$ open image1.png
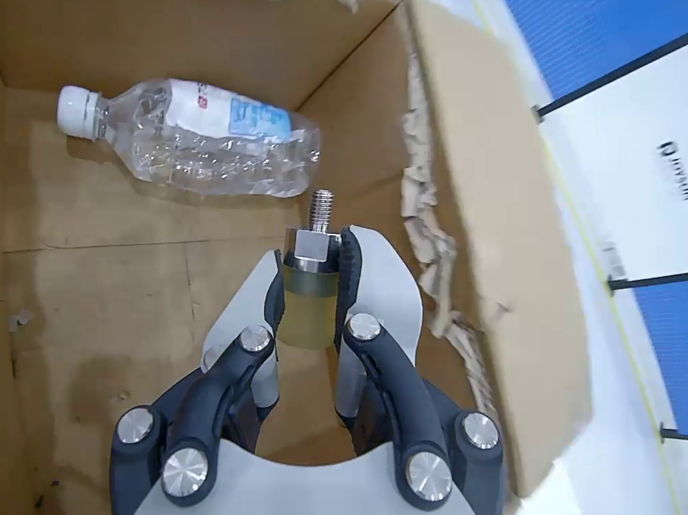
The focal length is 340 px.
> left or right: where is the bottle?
left
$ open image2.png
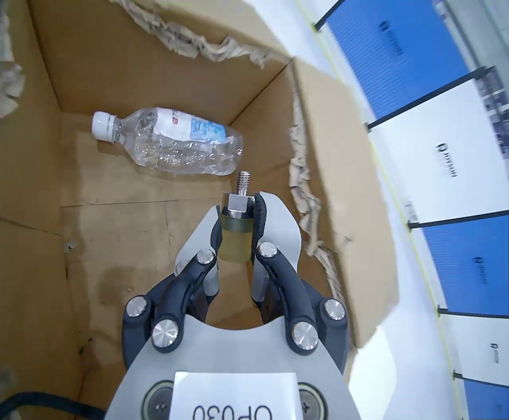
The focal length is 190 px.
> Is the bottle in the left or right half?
left
